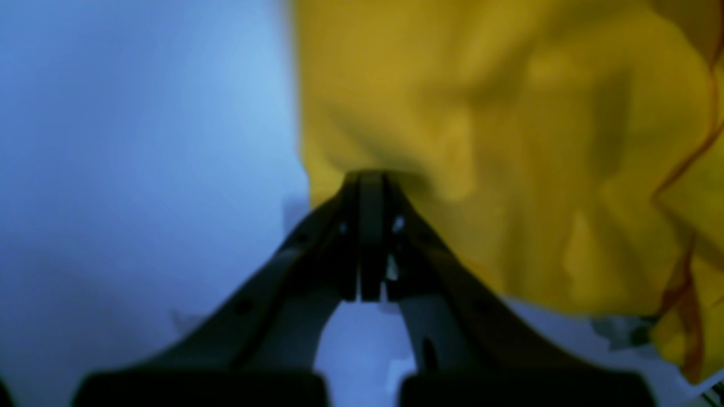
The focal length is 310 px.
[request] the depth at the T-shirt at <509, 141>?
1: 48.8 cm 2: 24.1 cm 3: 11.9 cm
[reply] 3
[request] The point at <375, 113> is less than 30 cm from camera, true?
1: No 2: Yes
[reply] 2
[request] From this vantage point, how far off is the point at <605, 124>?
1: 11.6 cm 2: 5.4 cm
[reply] 1
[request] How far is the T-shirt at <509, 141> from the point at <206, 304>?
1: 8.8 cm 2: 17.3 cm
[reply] 2
